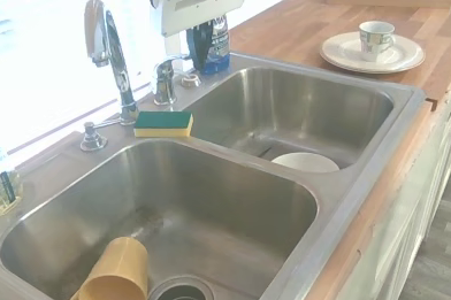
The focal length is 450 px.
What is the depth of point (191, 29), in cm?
79.0
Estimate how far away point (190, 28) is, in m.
0.791
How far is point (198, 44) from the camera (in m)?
0.818
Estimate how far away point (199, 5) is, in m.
0.764
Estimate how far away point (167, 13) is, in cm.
71.9
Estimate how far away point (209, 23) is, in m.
0.815
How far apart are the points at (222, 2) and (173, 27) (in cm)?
11.5
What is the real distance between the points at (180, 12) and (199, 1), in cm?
4.4
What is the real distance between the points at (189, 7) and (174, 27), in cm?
4.1
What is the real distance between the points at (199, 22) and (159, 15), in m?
0.097
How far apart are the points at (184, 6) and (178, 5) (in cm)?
1.1
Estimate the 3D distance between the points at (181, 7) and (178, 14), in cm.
1.2
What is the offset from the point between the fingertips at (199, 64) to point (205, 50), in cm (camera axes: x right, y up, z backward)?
1.3, 2.3, 2.4
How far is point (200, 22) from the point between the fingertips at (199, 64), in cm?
9.3
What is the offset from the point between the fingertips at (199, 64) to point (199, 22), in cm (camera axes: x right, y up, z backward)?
0.7, 6.2, 6.9
